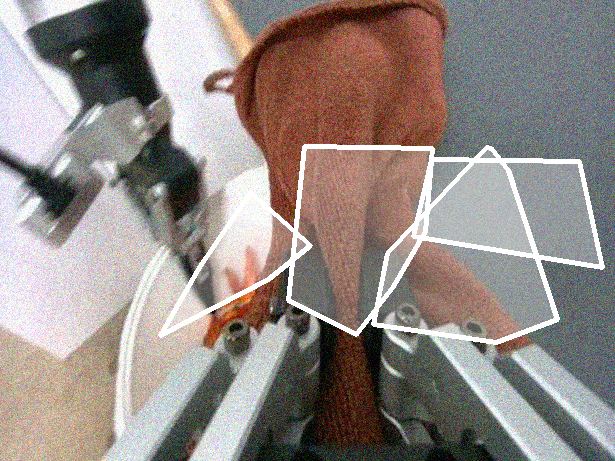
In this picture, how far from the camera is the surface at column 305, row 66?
15.9 cm
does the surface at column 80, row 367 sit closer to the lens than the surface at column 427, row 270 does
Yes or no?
no
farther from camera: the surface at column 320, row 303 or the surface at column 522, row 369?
the surface at column 320, row 303
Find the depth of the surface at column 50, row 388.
82.5 cm
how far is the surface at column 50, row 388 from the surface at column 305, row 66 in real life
102.3 cm
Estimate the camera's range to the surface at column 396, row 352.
8.3 cm
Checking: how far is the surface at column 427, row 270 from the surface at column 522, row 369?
4.8 cm
